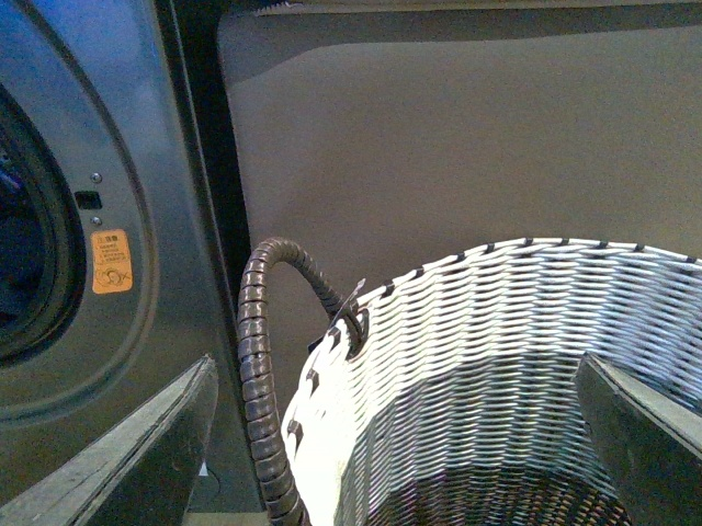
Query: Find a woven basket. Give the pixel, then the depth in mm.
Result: (494, 330), 392 mm
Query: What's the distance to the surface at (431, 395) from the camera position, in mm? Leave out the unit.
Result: 396
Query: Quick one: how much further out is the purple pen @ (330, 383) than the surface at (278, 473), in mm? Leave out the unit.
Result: Can't see any purple pen
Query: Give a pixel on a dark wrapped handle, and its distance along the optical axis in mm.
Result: (264, 363), 157 mm
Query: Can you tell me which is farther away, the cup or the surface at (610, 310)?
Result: No cup visible
